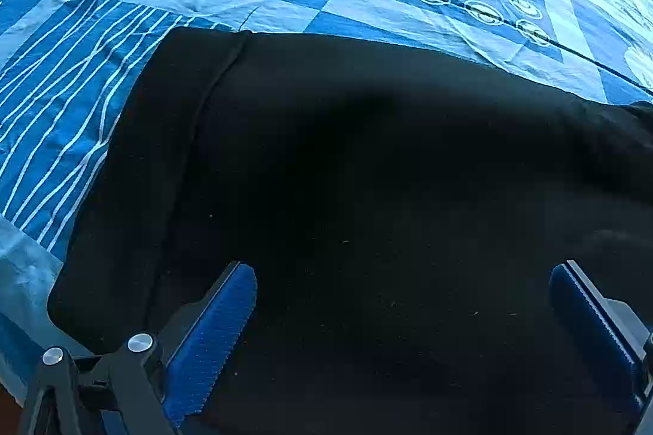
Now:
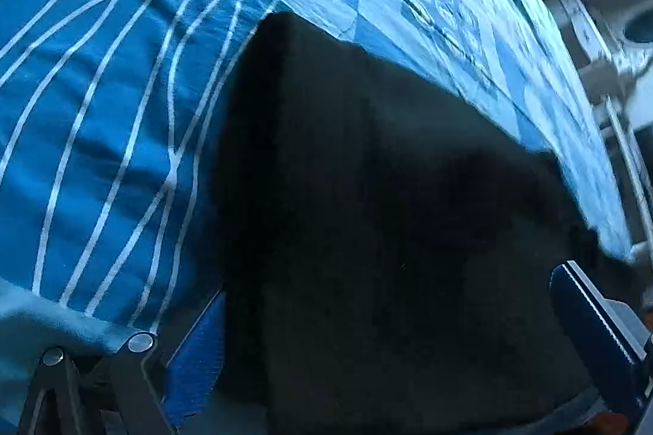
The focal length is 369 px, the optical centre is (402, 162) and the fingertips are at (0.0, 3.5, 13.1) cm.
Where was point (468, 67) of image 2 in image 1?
[507, 31]
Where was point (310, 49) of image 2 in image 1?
[183, 47]
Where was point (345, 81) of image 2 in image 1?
[205, 61]
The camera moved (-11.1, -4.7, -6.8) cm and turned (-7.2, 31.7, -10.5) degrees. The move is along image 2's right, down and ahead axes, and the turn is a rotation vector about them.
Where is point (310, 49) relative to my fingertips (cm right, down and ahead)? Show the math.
In image 1: (183, 47)
Lens distortion: too large to triangulate
Estimated depth ≈ 12.9 cm
Right of the camera ≈ -3.4 cm
Down from the camera ≈ -4.2 cm
Offset = (right, down, depth) − fingertips = (-3.4, -4.2, 12.9) − (0.0, 3.5, 13.1) = (-3.4, -7.7, -0.2) cm
If I closed now, would that point be between the fingertips? no
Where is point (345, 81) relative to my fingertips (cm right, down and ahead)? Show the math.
In image 1: (205, 61)
Lens distortion: too large to triangulate
Estimated depth ≈ 13.5 cm
Right of the camera = (x − centre x) × depth / focal length = (345 − 402) × 13.5 / 369 = -2.1 cm
Down from the camera = (y − centre y) × depth / focal length = (81 − 162) × 13.5 / 369 = -3.0 cm
Offset = (right, down, depth) − fingertips = (-2.1, -3.0, 13.5) − (0.0, 3.5, 13.1) = (-2.1, -6.5, 0.4) cm
If I closed now, would that point be between the fingertips? no
